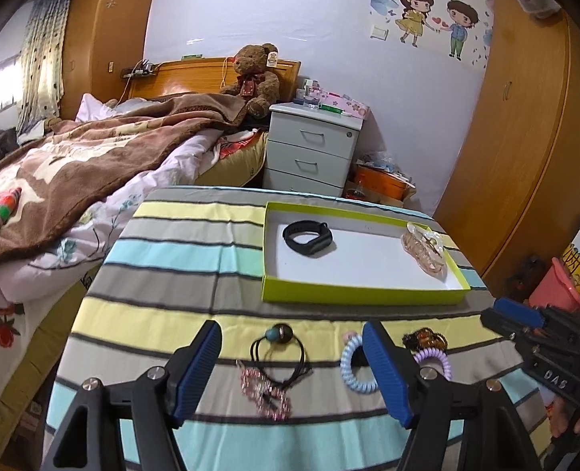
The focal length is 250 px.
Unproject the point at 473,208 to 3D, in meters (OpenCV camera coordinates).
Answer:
(0.820, -0.142, 0.876)

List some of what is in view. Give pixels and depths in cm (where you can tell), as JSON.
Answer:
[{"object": "black hair tie", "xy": [279, 350]}, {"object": "black band", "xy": [308, 237]}, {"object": "green tray", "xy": [359, 294], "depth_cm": 24.3}, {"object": "blue coil tie", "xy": [353, 369]}, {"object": "striped cloth", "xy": [166, 259], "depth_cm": 26.7}, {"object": "clear clip", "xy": [426, 244]}]

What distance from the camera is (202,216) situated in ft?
1.139

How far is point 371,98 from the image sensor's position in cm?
122.7

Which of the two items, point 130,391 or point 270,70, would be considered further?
point 270,70

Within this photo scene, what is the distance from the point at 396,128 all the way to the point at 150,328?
150.8cm

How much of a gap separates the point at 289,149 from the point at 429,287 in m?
0.916

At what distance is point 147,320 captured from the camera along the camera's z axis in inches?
7.77

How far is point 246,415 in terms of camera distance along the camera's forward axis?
0.486ft

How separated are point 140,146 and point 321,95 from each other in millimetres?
930

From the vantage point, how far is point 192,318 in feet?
0.691

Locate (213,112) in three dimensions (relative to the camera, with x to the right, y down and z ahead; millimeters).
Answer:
(-329, -544, 942)

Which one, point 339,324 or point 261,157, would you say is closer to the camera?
point 339,324

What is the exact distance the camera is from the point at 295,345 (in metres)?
0.209

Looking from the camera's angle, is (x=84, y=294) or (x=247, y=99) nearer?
(x=84, y=294)

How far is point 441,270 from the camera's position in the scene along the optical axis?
327mm

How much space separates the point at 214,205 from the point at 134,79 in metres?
2.064

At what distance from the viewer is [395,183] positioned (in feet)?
4.017
